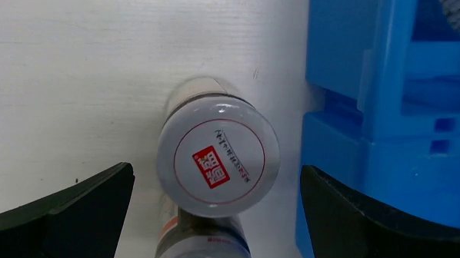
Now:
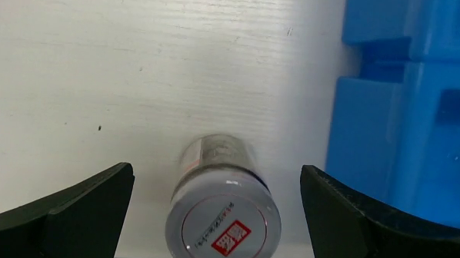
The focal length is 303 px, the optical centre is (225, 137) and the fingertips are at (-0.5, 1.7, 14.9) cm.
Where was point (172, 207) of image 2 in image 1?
out of view
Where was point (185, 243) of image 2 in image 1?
out of view
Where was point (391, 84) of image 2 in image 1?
[350, 139]
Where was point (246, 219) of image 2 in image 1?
out of view
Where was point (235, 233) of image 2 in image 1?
out of view
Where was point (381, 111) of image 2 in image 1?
[343, 164]
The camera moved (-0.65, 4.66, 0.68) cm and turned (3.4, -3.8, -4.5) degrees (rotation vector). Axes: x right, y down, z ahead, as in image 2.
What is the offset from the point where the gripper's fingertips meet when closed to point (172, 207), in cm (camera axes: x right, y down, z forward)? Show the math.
Same point in image 1: out of view, so can't triangulate
Estimated depth: about 15.5 cm
Right of the camera = (x - centre x) * depth / focal length = (172 - 225) * 15.5 / 303 = -2.7 cm
Down from the camera = (y - centre y) * depth / focal length = (207 - 137) * 15.5 / 303 = 3.6 cm
Offset = (right, down, depth) - fingertips = (-2.7, 3.6, 15.5) - (-0.5, 1.7, 14.9) = (-2.2, 1.9, 0.6) cm
Between the fingers? maybe
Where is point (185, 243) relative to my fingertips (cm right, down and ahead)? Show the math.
Same point in image 1: out of view, so can't triangulate
Estimated depth: about 15.7 cm
Right of the camera = (x - centre x) * depth / focal length = (185 - 225) * 15.7 / 303 = -2.1 cm
Down from the camera = (y - centre y) * depth / focal length = (243 - 137) * 15.7 / 303 = 5.5 cm
Offset = (right, down, depth) - fingertips = (-2.1, 5.5, 15.7) - (-0.5, 1.7, 14.9) = (-1.6, 3.8, 0.8) cm
Between the fingers? no
